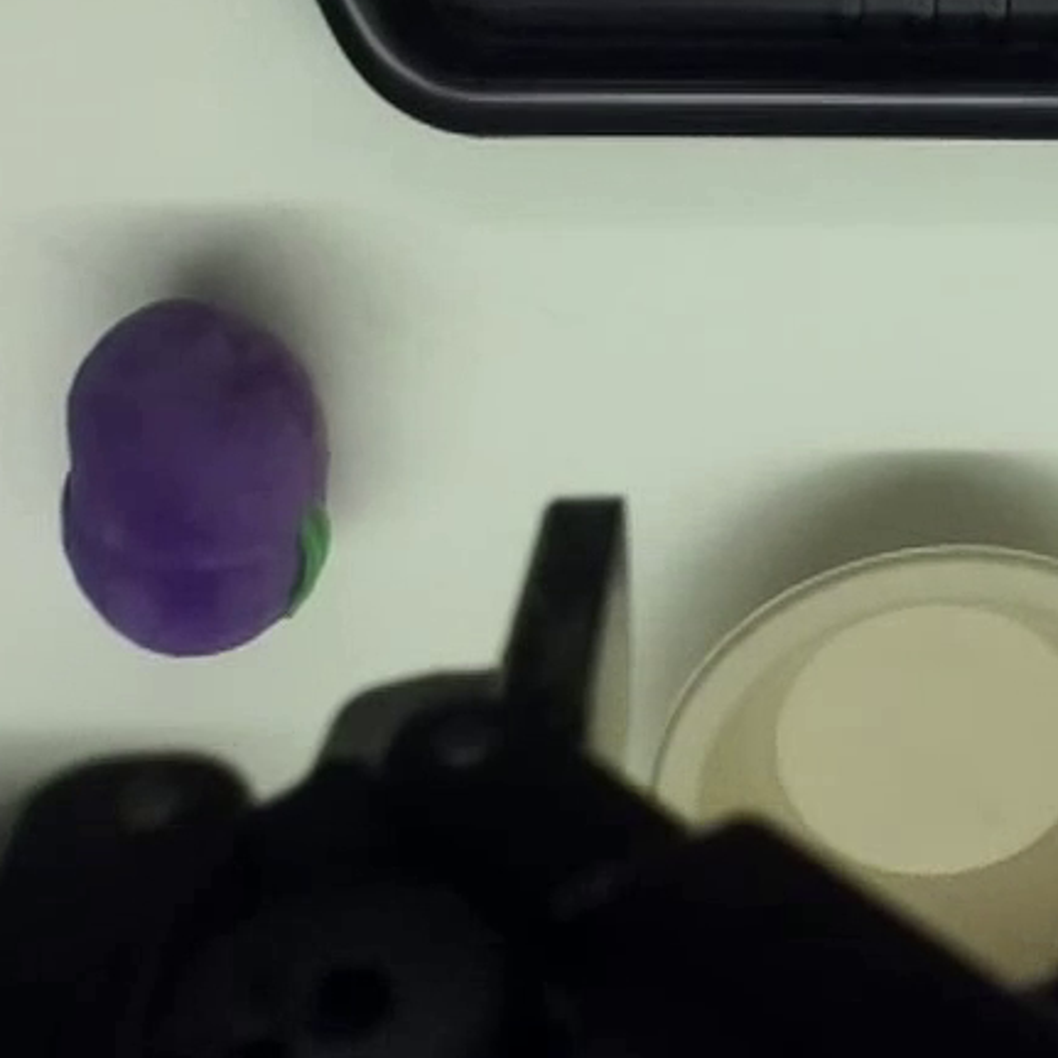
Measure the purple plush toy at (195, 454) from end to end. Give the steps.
True span: about 8.3 cm
Opposite edges: (195, 303), (195, 654)
Span in pixels = 654 - 303 = 351 px
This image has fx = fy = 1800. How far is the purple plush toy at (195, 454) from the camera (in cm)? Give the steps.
Depth = focal length * true span / span in pixels = 1800 * 8.3 / 351 = 42.6 cm
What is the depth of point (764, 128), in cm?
41.7
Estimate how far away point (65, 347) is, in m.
0.46
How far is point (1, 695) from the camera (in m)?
0.50
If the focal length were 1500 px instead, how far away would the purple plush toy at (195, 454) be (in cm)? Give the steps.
Depth = focal length * true span / span in pixels = 1500 * 8.3 / 351 = 35.5 cm
